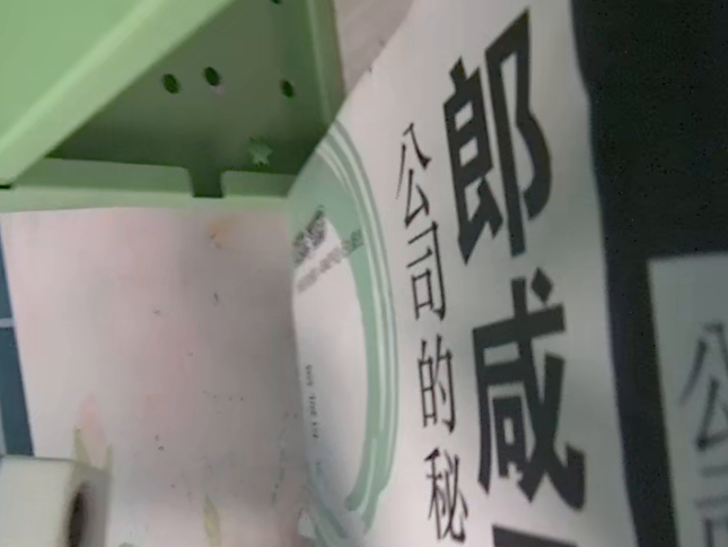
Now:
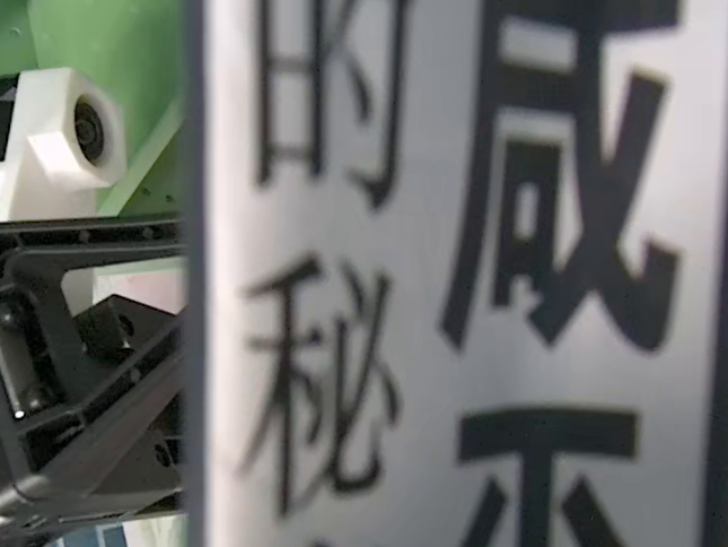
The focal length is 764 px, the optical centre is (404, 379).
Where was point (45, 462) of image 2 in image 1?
moved
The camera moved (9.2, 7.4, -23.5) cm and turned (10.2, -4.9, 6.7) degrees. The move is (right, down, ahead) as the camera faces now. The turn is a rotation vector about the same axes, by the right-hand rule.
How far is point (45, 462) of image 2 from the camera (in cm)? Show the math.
Same point in image 1: it moved, so can't triangulate
Depth ≈ 17.8 cm
